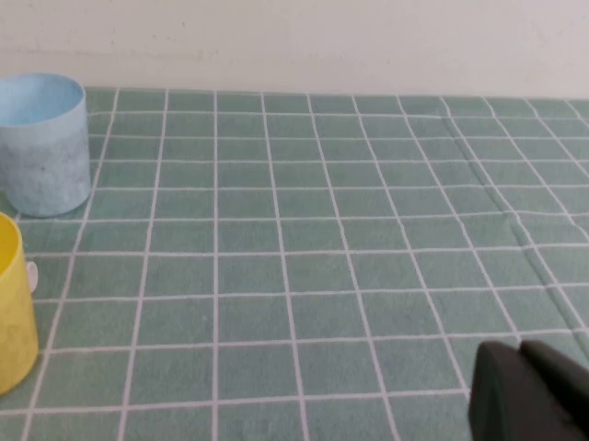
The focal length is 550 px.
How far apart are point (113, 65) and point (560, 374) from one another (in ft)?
1.87

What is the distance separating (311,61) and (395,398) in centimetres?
39.3

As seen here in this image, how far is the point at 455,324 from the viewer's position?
1.246 ft

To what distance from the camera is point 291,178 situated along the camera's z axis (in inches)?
19.51

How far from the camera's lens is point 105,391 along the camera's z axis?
31.8 cm

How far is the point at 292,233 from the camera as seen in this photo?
43.7cm

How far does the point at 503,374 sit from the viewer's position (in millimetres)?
96

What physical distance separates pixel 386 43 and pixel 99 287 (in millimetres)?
401

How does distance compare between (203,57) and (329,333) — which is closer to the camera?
(329,333)

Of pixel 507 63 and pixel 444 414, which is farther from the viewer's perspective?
pixel 507 63

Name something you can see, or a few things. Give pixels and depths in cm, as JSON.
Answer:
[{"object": "light blue cup", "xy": [40, 141], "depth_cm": 37.4}]

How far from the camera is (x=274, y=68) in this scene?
60.3 centimetres

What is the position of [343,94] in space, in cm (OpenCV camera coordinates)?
(6.4, -15.1, 62.6)

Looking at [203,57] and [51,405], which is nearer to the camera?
[51,405]

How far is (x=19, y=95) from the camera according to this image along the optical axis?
0.42m

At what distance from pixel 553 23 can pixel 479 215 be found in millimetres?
279

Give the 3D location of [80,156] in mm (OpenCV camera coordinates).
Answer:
(-151, -52, 410)

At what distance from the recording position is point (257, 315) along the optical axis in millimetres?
370
